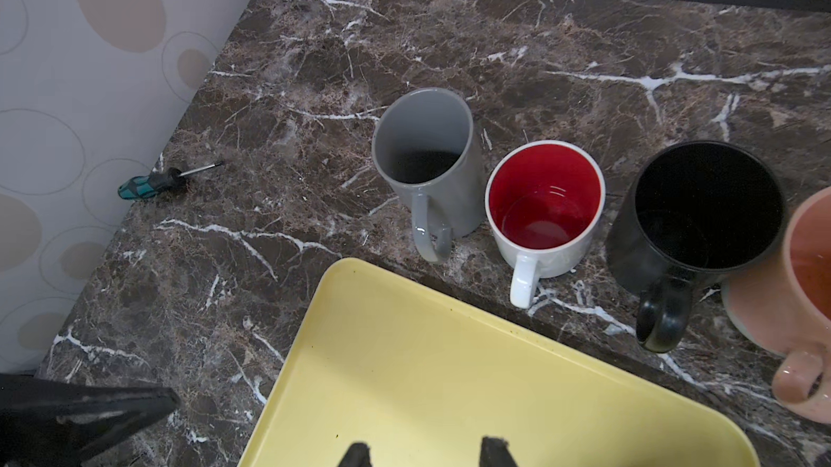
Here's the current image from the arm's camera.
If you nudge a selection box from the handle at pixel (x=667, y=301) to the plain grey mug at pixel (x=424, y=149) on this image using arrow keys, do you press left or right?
left

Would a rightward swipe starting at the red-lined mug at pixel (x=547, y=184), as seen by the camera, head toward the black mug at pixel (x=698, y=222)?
yes

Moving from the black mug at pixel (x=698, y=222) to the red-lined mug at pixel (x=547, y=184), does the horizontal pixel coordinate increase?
no

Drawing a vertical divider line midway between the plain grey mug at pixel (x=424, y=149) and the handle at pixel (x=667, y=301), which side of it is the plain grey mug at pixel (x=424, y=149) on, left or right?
left

